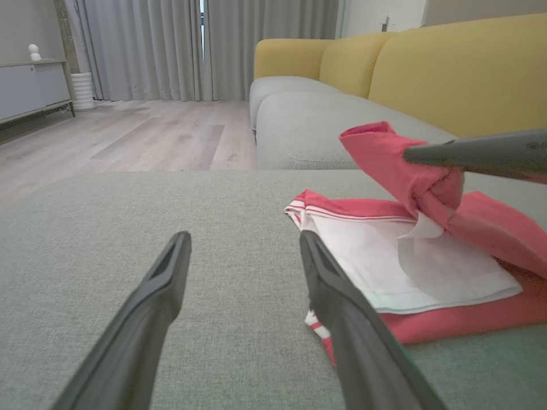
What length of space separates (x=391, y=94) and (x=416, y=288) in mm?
1361

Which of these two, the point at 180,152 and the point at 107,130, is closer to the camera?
the point at 180,152

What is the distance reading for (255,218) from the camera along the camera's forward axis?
0.309 meters

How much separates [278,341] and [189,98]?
12.339ft

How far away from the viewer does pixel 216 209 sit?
1.063ft

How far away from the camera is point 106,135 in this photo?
6.408 ft

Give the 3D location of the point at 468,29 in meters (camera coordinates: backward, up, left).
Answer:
(-0.951, 0.565, -0.625)

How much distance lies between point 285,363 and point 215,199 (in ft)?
0.727

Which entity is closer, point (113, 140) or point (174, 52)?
point (113, 140)

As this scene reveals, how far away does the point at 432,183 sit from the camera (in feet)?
0.647

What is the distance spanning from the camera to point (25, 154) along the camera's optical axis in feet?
5.086

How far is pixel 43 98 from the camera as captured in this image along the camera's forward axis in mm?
2038

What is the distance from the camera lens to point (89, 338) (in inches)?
6.84

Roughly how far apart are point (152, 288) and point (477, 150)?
18.6 cm

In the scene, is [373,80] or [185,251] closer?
[185,251]

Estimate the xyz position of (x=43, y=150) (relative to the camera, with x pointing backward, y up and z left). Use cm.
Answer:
(-162.0, 35.8, 147.2)

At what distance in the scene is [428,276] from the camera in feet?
0.743
